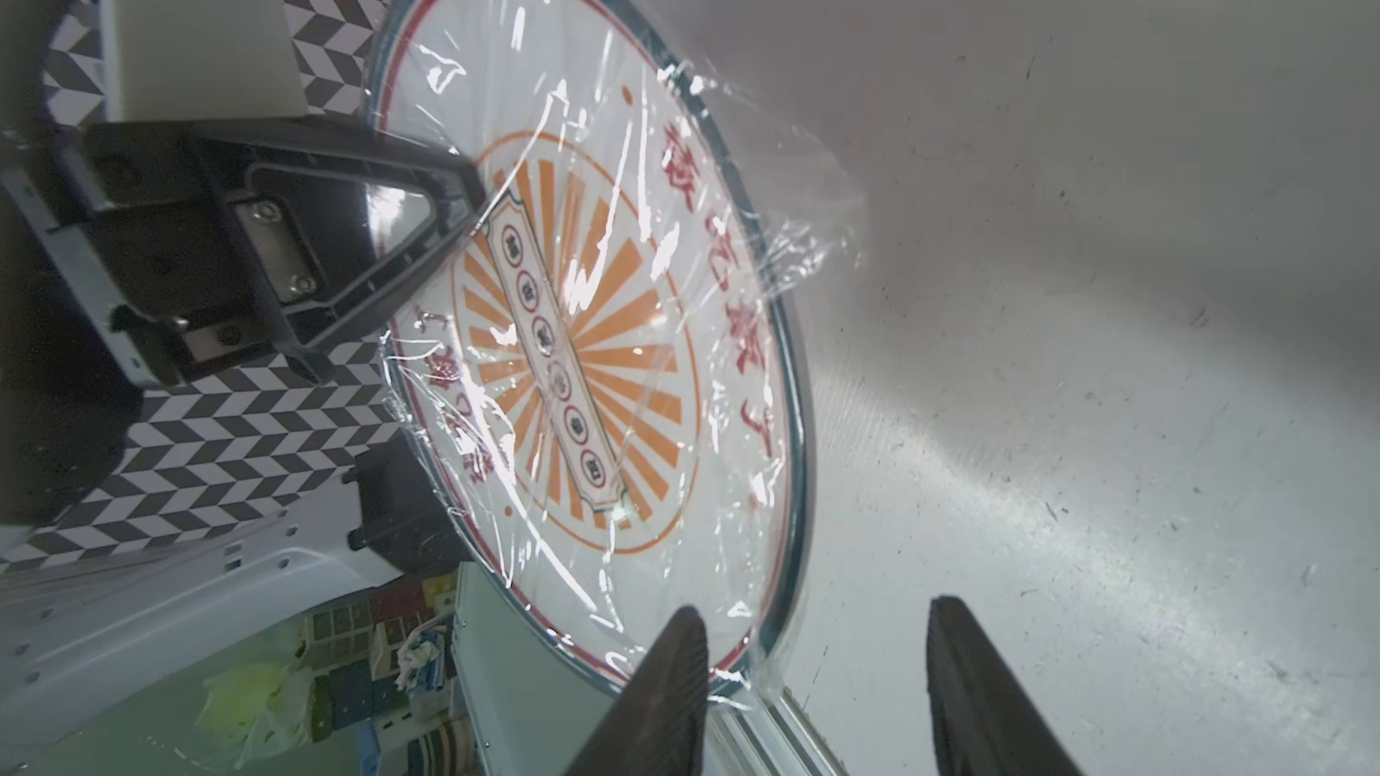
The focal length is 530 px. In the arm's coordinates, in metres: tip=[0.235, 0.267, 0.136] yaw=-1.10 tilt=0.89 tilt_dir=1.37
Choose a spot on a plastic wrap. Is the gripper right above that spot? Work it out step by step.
Plastic wrap: pixel (594, 364)
Going straight down, the gripper lands at: (1033, 489)
Offset right in the image ≈ -0.069 m
Offset up in the image ≈ 0.042 m
Image right, in the arm's axes = (cos(yaw), sin(yaw)) = (cos(-1.10), sin(-1.10)) = (0.454, -0.891)
Image up, in the arm's axes = (-sin(yaw), cos(yaw)) = (0.891, 0.454)
Move = offset right · image right + offset up · image up = -0.069 · (0.454, -0.891) + 0.042 · (0.891, 0.454) = (0.006, 0.081) m
Goal = tip + move = (0.235, 0.267) + (0.006, 0.081) = (0.241, 0.348) m
Length of the move = √(0.006² + 0.081²) = 0.081 m
Lined up (within 0.02 m)? 0.081 ≥ 0.02, so no
